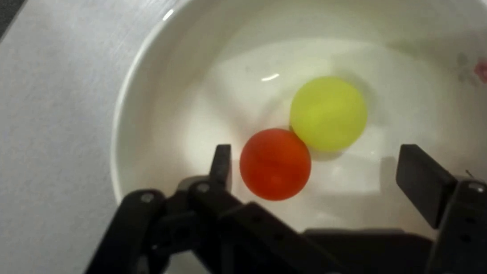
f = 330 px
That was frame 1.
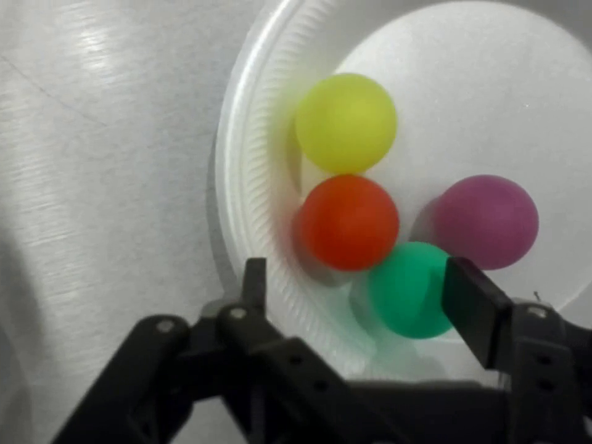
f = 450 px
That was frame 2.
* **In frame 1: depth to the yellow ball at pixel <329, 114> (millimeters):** 163
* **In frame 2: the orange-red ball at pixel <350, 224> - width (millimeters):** 38
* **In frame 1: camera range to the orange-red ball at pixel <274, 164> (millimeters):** 170
